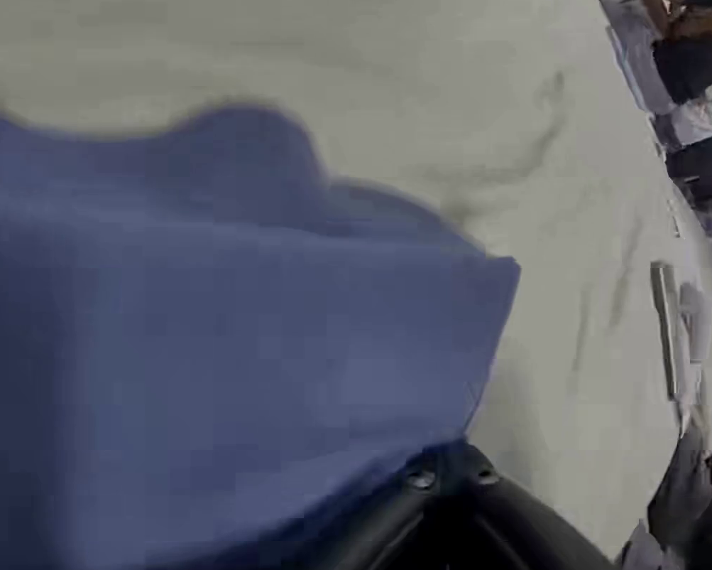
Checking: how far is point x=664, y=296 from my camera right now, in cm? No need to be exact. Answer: around 33 cm
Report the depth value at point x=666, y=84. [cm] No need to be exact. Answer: around 101 cm
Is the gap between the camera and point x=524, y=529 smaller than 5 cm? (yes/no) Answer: no
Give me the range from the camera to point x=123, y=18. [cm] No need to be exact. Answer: around 8 cm
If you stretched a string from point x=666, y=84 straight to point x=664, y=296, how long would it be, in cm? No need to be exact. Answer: around 125 cm
